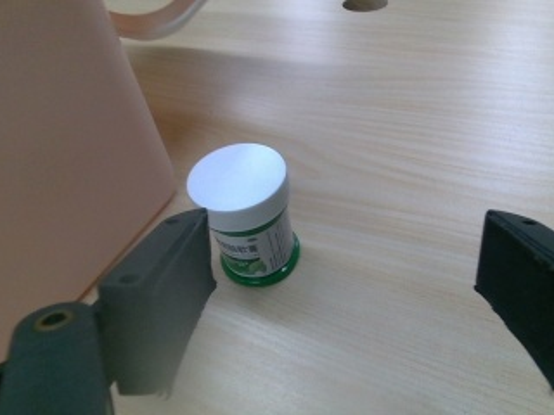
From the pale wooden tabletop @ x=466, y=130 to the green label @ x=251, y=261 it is 16.6 centimeters.
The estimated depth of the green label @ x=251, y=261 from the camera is 16.4 centimeters.
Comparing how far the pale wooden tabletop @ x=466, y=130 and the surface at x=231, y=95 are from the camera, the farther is the surface at x=231, y=95.
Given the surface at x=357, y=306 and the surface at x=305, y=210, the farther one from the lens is the surface at x=305, y=210.
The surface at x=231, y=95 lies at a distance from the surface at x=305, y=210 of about 14.0 centimeters.
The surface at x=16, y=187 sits 14.5 centimeters from the camera.
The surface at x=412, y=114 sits 25.1 centimeters from the camera.
